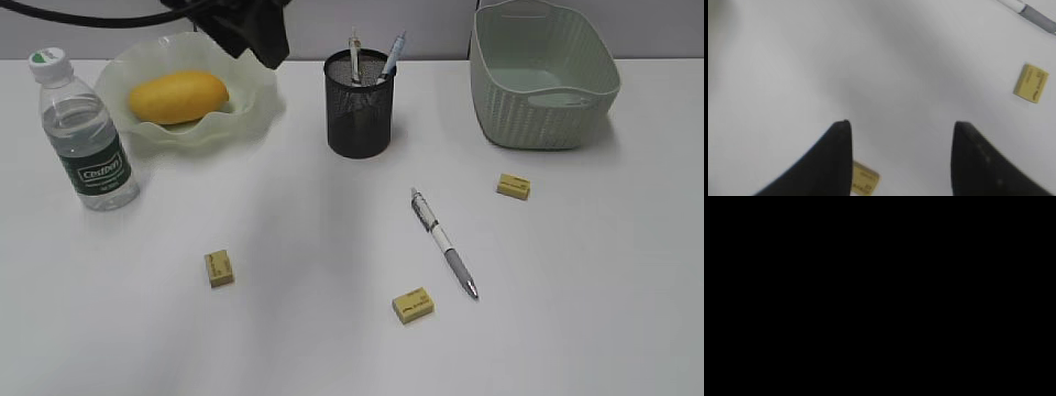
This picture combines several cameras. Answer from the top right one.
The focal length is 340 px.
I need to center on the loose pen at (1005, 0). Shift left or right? right
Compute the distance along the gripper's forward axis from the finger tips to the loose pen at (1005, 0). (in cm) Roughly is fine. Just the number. 23
